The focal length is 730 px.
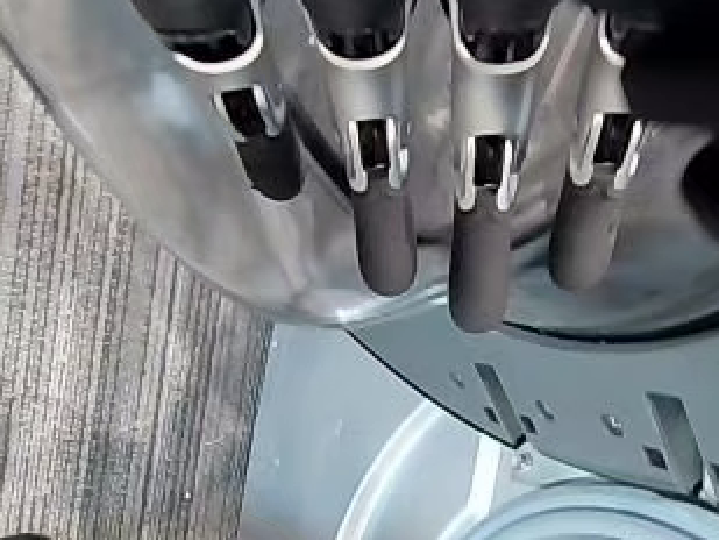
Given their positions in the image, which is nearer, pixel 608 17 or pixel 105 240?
pixel 608 17

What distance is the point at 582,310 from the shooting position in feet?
0.77

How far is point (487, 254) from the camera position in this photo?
0.14m

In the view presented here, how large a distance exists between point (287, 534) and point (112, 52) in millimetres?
438

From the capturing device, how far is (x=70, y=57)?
0.16 meters

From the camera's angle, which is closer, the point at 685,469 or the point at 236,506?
the point at 685,469

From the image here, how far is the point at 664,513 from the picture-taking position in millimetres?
280

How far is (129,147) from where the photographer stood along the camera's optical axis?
16.6cm

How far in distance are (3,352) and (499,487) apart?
1.309 ft

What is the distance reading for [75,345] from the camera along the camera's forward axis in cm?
59.8

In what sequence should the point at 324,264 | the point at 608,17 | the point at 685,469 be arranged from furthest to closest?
the point at 685,469 → the point at 324,264 → the point at 608,17

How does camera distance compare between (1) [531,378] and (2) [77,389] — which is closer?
(1) [531,378]

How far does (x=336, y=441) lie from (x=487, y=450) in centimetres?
14.0

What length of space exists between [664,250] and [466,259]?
0.270ft

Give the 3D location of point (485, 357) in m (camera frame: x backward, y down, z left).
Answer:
(-0.290, 0.036, -0.051)

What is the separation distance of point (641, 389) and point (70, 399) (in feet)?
1.61

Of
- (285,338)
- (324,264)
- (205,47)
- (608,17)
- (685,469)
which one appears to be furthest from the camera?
(285,338)

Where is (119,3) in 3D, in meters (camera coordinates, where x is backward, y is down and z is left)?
(-0.149, -0.048, 0.043)

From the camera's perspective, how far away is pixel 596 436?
10.26 inches

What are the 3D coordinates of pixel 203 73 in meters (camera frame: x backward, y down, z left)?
(-0.117, -0.029, 0.023)

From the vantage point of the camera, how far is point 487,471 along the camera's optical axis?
0.38 m

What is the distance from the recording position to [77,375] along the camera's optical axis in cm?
59.9

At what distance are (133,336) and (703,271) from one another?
0.51 metres
